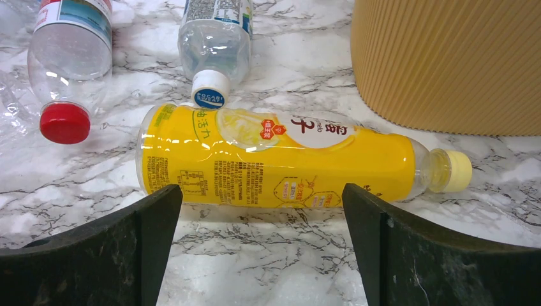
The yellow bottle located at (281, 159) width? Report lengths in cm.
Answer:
Approximately 5.8 centimetres.
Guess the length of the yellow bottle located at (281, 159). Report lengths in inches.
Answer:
Roughly 8.5 inches.
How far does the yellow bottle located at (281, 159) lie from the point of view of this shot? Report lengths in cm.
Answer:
About 16.4 centimetres from the camera.
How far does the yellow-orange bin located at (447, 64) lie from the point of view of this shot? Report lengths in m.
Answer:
I'd estimate 0.185 metres.
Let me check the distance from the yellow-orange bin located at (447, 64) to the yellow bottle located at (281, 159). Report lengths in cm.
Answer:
That's roughly 13.2 centimetres.
